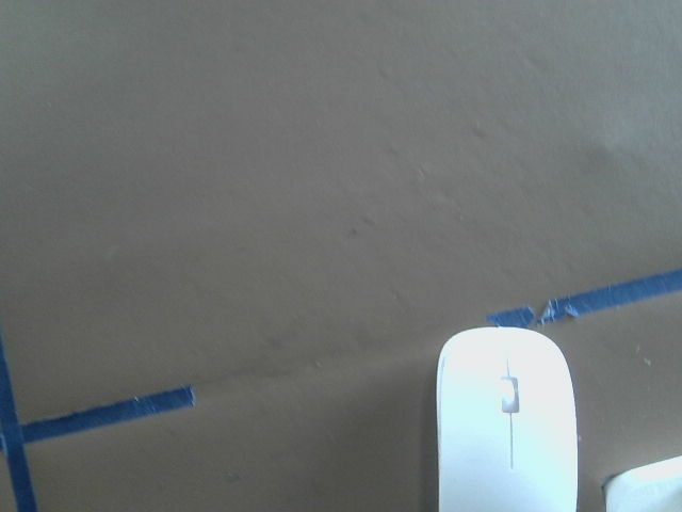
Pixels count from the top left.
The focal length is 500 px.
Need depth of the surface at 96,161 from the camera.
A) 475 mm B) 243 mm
B
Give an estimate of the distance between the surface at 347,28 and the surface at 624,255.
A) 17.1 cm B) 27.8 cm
A
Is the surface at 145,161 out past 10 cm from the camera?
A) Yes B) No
A
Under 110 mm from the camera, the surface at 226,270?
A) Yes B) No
B
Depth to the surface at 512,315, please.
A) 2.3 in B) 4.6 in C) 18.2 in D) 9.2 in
D
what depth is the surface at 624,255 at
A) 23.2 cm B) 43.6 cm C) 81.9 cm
A
